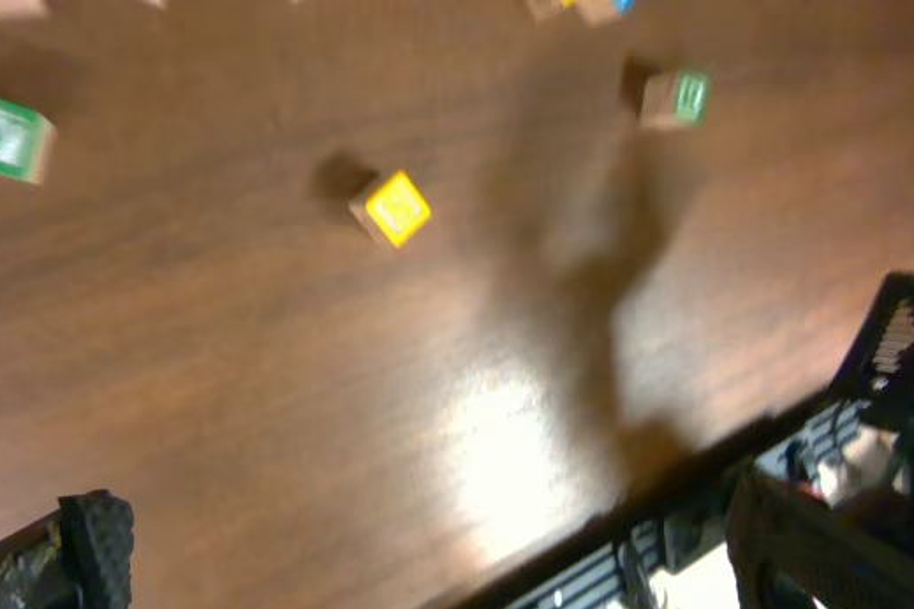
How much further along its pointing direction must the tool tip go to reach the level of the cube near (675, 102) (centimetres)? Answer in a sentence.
Projected onto the approach axis, the distance from the fingertips to the cube near (675, 102) comes to 35.6 centimetres.
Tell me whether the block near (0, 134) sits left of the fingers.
yes
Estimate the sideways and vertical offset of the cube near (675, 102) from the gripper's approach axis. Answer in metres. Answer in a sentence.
The sideways and vertical offset from the gripper's axis to the cube near (675, 102) is 0.186 metres right and 0.032 metres up.
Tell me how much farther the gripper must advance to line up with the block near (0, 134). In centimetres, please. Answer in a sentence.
Along where the gripper points, the separation between its tips and the block near (0, 134) is 18.0 centimetres.
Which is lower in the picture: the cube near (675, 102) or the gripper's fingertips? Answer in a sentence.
In the picture, the gripper's fingertips appear lower than the cube near (675, 102).
